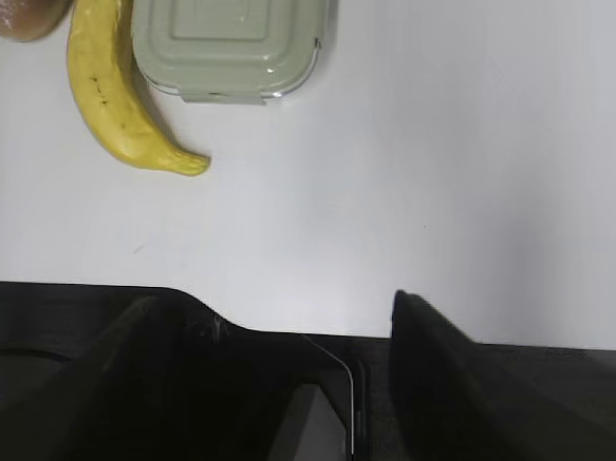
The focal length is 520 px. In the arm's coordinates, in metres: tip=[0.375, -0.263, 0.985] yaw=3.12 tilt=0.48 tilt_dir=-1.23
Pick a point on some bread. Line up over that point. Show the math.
Bread: at (20, 15)
Where the gripper would land: (328, 271)
Error right in the picture: about -0.188 m
Error up in the picture: about 0.160 m
Picture right, in the arm's axes = (cos(yaw), sin(yaw)) = (cos(3.12), sin(3.12)) = (-1.000, 0.022)
Picture up, in the arm's axes = (-sin(yaw), cos(yaw)) = (-0.022, -1.000)
Move = error right * picture right + error up * picture up = -0.188 * (-1.000, 0.022) + 0.160 * (-0.022, -1.000) = (0.184, -0.164) m
Goal = tip + move = (0.375, -0.263) + (0.184, -0.164) = (0.559, -0.427) m
Length of the move = sqrt(0.184^2 + (-0.164)^2) = 0.246 m
Lined up before the move (within 0.02 m)? 0.246 >= 0.02, so no
